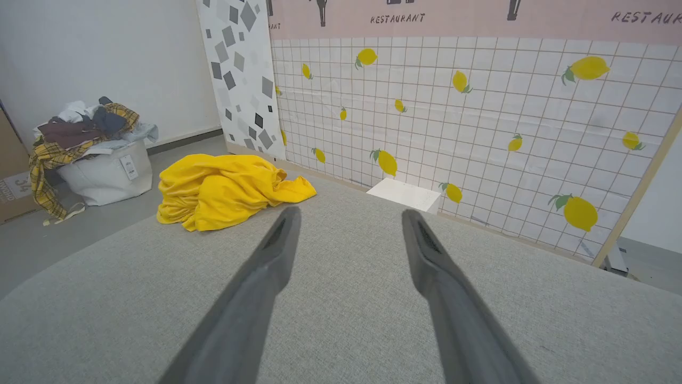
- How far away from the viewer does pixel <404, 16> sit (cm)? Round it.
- 77 centimetres
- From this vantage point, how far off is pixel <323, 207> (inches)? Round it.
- 17 inches
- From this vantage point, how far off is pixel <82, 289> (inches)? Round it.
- 12 inches
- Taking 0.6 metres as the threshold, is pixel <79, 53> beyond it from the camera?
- yes
